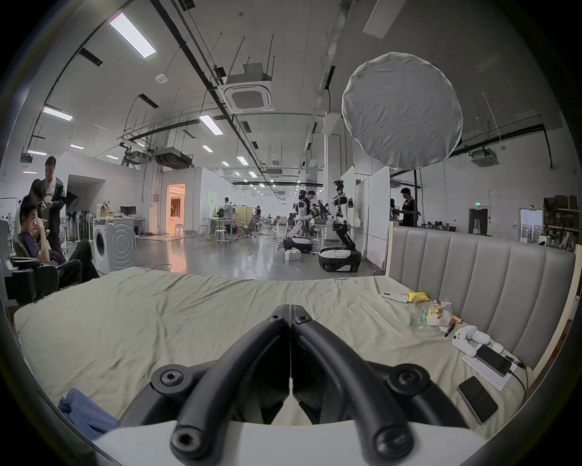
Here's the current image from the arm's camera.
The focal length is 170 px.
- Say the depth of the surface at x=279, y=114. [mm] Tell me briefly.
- The depth of the surface at x=279, y=114 is 5562 mm.
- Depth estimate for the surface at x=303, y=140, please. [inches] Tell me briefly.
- Along the camera's viewing axis, the surface at x=303, y=140 is 268.5 in out.
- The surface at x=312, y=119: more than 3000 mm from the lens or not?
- Yes.
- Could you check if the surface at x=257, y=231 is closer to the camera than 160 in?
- No.
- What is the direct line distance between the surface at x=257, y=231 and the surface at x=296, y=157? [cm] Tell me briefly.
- A string stretched from the surface at x=257, y=231 to the surface at x=296, y=157 would measure 392.1 cm.
